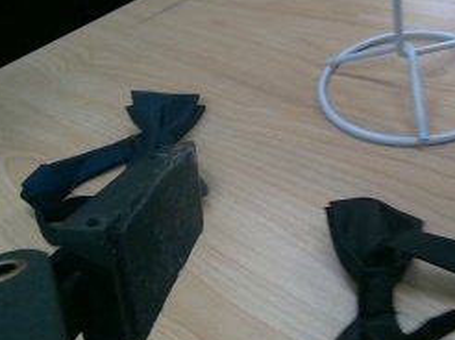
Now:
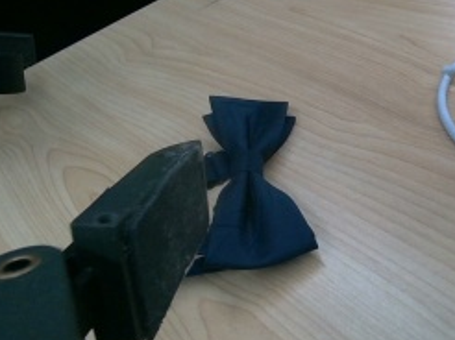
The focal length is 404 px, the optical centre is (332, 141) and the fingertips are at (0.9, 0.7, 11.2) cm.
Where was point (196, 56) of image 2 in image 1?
[128, 63]
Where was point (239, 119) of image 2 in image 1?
[155, 108]
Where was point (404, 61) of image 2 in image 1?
[299, 58]
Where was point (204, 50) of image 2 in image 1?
[135, 59]
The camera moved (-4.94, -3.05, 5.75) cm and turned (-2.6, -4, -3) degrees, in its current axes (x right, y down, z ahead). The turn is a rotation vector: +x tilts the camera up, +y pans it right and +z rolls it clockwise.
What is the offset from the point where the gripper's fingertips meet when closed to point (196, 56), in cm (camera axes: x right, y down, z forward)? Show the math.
Match in image 1: (128, 63)
Lens distortion: small
With the camera's turn undone = (128, 63) rotated by (2.6, 4, 3) degrees = (165, 37)
Parallax in x = 165 - 196 = -31 px
Pixels from centre = 165 - 332 = -167 px
Depth = (focal length · move right - pixels from centre · move ahead) / parallax = (404 · (-4.94) - (-167) · 5.75) / (-31) = (-1995.76 - (-960.25)) / (-31) = -1035.51 / (-31) = 33.4 cm
Right of the camera = (x - centre x) · depth / focal length = (196 - 332) · 33.4 / 404 = -11.2 cm
Down from the camera = (y - centre y) · depth / focal length = (56 - 141) · 33.4 / 404 = -7.0 cm
Offset = (right, down, depth) - fingertips = (-11.2, -7.0, 33.4) - (0.9, 0.7, 11.2) = (-12.1, -7.7, 22.2) cm
Between the fingers? no
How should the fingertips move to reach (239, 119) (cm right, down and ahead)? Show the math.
Match in image 1: (155, 108)
Lens distortion: small
With the camera's turn undone = (155, 108) rotated by (2.6, 4, 3) degrees = (189, 82)
Parallax in x = 189 - 239 = -50 px
Pixels from centre = 189 - 332 = -143 px
Depth = (focal length · move right - pixels from centre · move ahead) / parallax = (404 · (-4.94) - (-143) · 5.75) / (-50) = (-1995.76 - (-822.25)) / (-50) = -1173.51 / (-50) = 23.5 cm
Right of the camera = (x - centre x) · depth / focal length = (239 - 332) · 23.5 / 404 = -5.4 cm
Down from the camera = (y - centre y) · depth / focal length = (119 - 141) · 23.5 / 404 = -1.3 cm
Offset = (right, down, depth) - fingertips = (-5.4, -1.3, 23.5) - (0.9, 0.7, 11.2) = (-6.3, -2.0, 12.3) cm
Between the fingers? no
